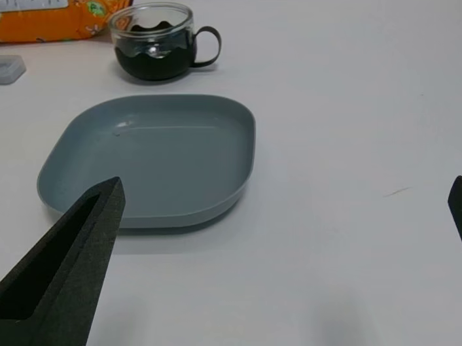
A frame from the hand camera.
In a horizontally flipped, selfie-style version of this photo, is the cup on the right or left?
Answer:
Right.
If this image were displayed normally, would the cup show up on the left or right half?
Answer:
Left.
